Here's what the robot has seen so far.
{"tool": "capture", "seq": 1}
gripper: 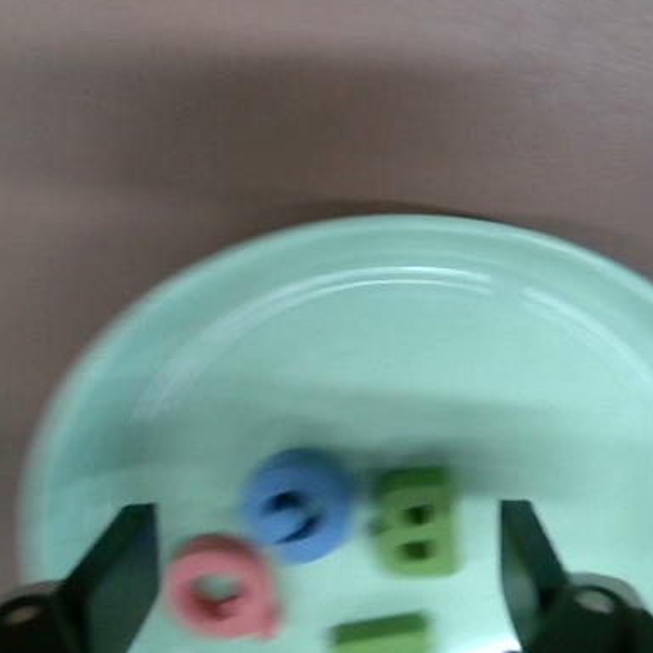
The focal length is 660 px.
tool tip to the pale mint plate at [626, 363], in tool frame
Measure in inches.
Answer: 3.0 right, 1.5 up, 0.3 forward
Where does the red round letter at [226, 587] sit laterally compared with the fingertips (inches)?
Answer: 1.3 left
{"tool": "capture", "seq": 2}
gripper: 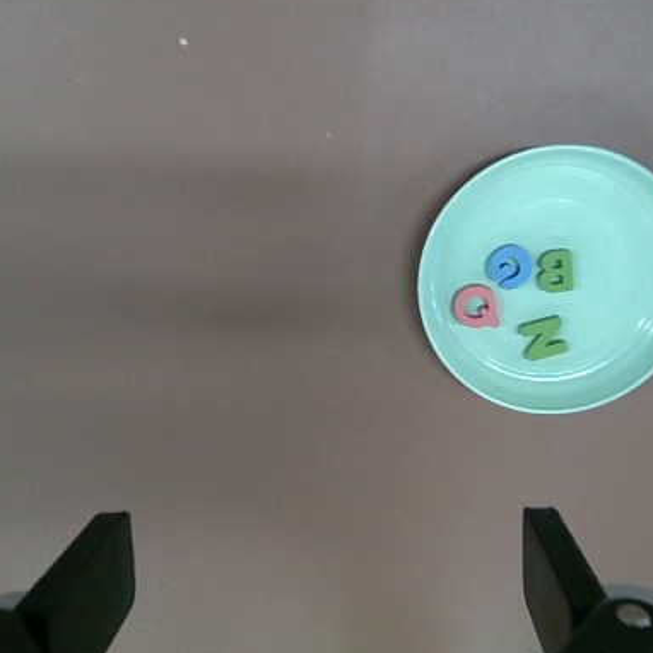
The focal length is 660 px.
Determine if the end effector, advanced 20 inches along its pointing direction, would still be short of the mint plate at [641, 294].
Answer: No.
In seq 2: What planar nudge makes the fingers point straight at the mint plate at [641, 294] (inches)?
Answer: 8.4 right, 0.4 up
